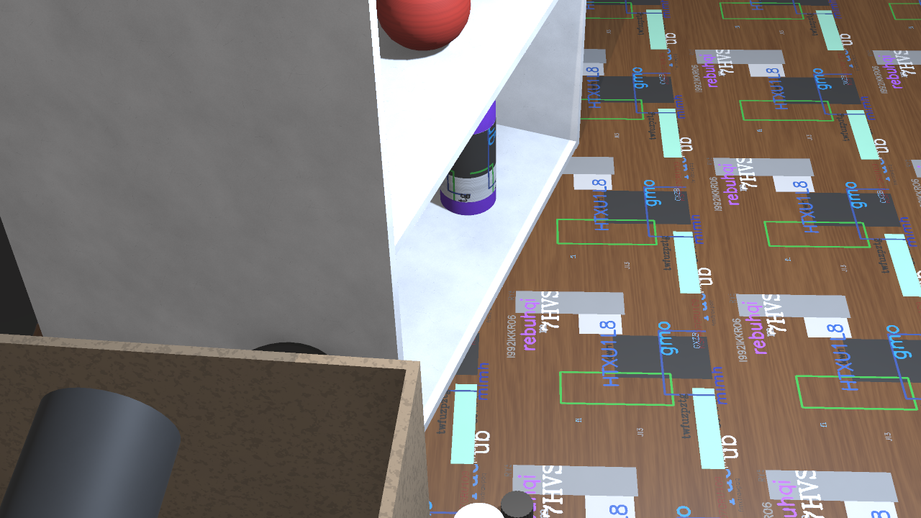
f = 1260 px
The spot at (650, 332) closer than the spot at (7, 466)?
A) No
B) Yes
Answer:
A)
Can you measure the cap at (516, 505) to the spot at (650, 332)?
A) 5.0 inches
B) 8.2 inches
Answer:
B)
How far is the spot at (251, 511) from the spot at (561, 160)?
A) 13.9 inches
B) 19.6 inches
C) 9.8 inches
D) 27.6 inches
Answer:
B)
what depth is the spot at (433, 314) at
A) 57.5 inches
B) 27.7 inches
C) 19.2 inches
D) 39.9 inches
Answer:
D)
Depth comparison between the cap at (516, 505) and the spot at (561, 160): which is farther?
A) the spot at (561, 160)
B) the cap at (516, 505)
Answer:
A)
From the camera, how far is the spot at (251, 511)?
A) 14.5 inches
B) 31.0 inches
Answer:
B)
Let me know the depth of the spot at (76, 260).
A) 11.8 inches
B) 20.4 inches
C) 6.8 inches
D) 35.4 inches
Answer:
D)
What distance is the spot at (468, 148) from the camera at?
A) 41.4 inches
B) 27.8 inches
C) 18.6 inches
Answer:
A)
